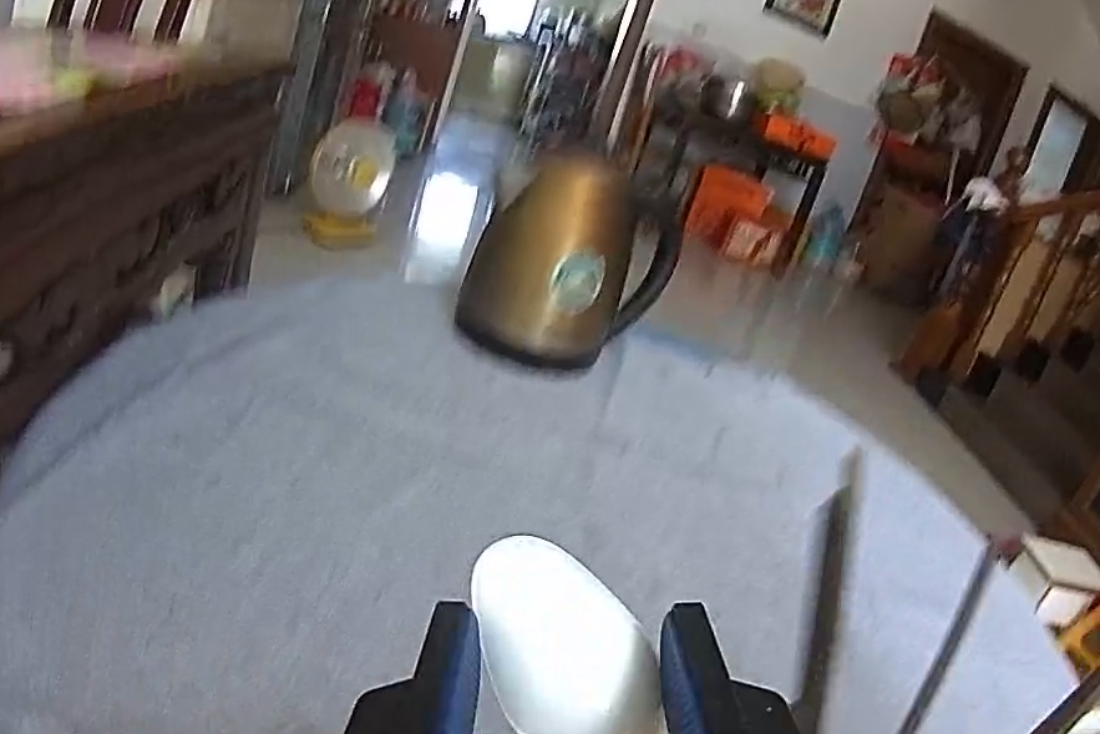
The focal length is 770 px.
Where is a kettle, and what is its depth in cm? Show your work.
Position in the image: (551, 262)
Endpoints: (509, 358), (628, 176)
Span in the image = sqrt((628 - 509)^2 + (358 - 176)^2) = 217 px
True span: about 20.7 cm
Depth = focal length * true span / span in the image = 770 * 20.7 / 217 = 73.5 cm
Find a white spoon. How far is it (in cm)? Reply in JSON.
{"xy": [572, 667], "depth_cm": 10.9}
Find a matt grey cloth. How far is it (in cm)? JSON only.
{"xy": [226, 538], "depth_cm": 42.0}
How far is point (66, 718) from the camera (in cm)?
28.0
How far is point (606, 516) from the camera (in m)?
0.565
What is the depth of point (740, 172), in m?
4.215
